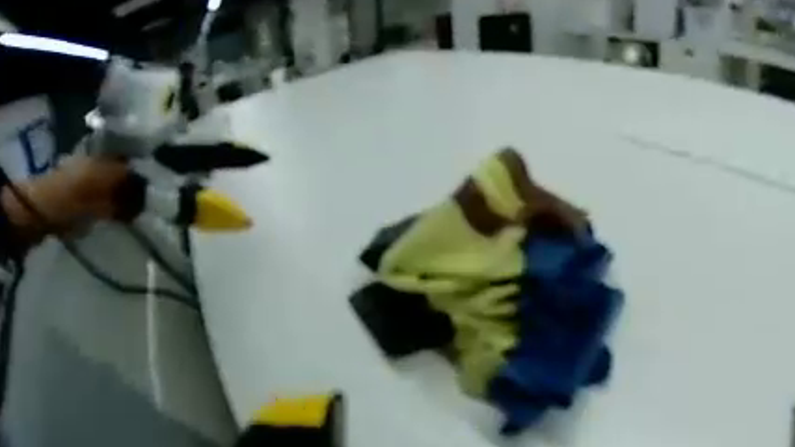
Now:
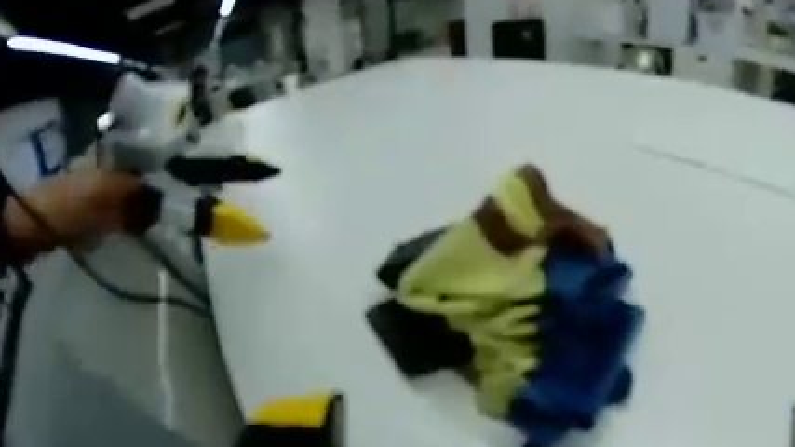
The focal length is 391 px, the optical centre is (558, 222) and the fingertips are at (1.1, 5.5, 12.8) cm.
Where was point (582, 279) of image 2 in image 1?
[561, 260]
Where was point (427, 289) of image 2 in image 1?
[408, 268]
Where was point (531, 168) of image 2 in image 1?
[511, 152]
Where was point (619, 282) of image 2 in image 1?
[598, 264]
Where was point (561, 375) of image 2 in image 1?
[540, 354]
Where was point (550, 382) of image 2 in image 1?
[529, 361]
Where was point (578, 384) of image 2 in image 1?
[557, 364]
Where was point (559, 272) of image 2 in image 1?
[538, 252]
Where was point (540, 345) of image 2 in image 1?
[519, 324]
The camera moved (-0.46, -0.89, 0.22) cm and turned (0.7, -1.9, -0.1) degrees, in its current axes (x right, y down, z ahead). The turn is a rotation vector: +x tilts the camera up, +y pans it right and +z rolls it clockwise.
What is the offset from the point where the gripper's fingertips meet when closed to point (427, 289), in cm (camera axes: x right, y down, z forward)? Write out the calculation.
Same point in image 1: (408, 268)
Lens distortion: small
Without the rotation = (408, 268) rotated by (-0.7, 1.9, 0.1) degrees = (422, 272)
Parallax in y = 272 - 289 = -17 px
Pixels from centre = 272 - 222 = 50 px
Depth = (focal length * move down - pixels from centre * move ahead) / parallax = (391 * (-0.89) - 50 * 0.22) / (-17) = (-347.99 - 11) / (-17) = -358.99 / (-17) = 21.1 cm
Right of the camera ~ -7.5 cm
Down from the camera ~ 3.8 cm
From the fingertips = (right, down, depth) - fingertips = (-7.5, 3.8, 21.1) - (1.1, 5.5, 12.8) = (-8.6, -1.7, 8.3) cm
If I closed now, would that point be between the fingertips? no
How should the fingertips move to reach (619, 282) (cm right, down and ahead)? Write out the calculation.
Same point in image 1: (598, 264)
Lens distortion: small
Without the rotation = (598, 264) rotated by (-0.7, 1.9, 0.1) degrees = (611, 269)
Parallax in y = 269 - 282 = -13 px
Pixels from centre = 269 - 222 = 47 px
Depth = (focal length * move down - pixels from centre * move ahead) / parallax = (391 * (-0.89) - 47 * 0.22) / (-13) = (-347.99 - 10.34) / (-13) = -358.33 / (-13) = 27.6 cm
Right of the camera = (x - centre x) * depth / focal length = (619 - 558) * 27.6 / 391 = 4.3 cm
Down from the camera = (y - centre y) * depth / focal length = (282 - 222) * 27.6 / 391 = 4.2 cm
From the fingertips = (right, down, depth) - fingertips = (4.3, 4.2, 27.6) - (1.1, 5.5, 12.8) = (3.2, -1.3, 14.8) cm
If I closed now, would that point be between the fingertips? no
